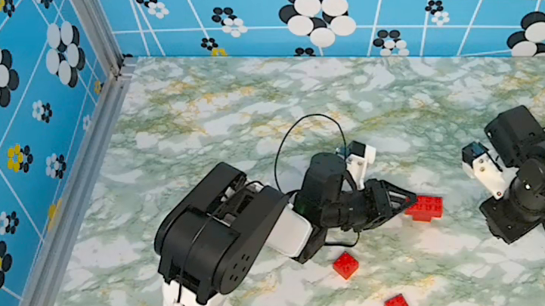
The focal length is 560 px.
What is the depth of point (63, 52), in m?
1.076
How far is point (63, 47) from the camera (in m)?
1.082
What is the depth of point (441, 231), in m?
0.969
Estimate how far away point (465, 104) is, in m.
1.154
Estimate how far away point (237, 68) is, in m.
1.221
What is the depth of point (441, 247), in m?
0.953
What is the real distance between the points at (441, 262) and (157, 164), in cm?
55.7
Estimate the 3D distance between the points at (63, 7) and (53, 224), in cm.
41.1
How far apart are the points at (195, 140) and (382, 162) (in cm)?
37.2
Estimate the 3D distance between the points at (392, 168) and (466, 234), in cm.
18.4
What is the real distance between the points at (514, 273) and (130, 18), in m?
0.910
